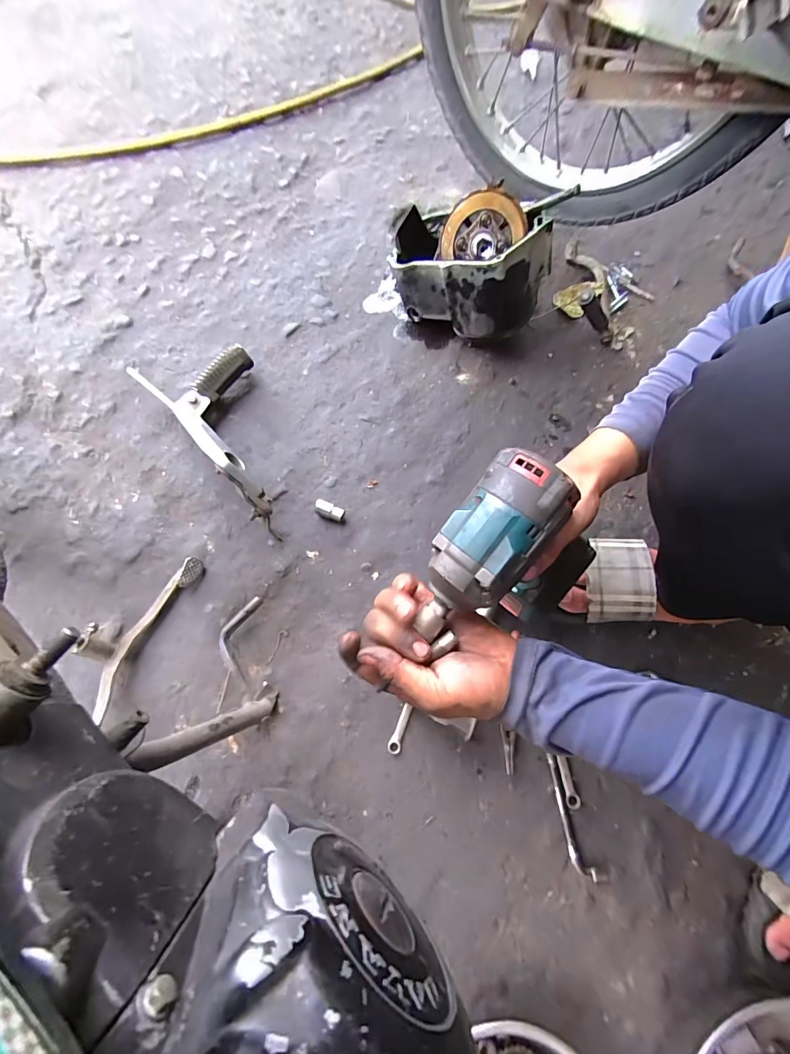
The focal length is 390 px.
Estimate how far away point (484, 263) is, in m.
0.499
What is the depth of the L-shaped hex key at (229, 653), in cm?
48.5
